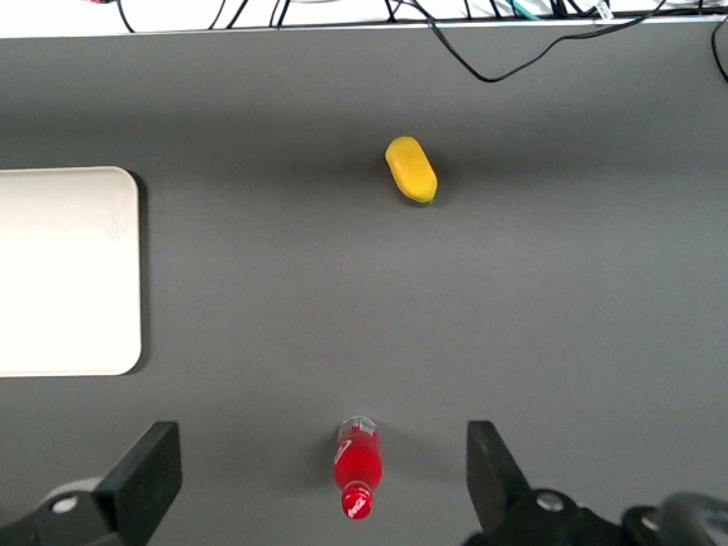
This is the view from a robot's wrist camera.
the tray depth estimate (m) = 0.629
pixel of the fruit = (410,169)
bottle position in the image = (358,469)
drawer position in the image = not found
